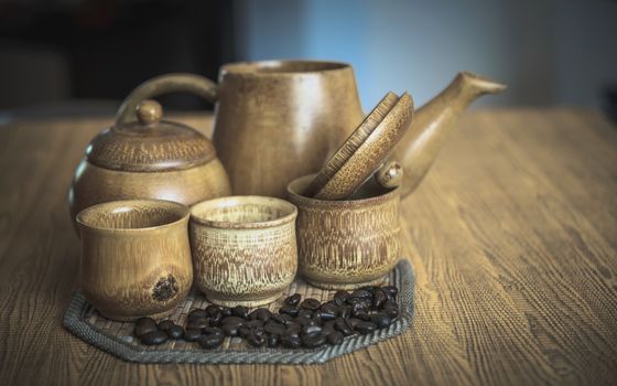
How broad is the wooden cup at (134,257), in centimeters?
6.1
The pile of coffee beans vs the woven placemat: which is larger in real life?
woven placemat
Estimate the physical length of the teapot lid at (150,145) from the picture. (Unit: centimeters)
6.9
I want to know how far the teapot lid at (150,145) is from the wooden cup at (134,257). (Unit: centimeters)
8.8
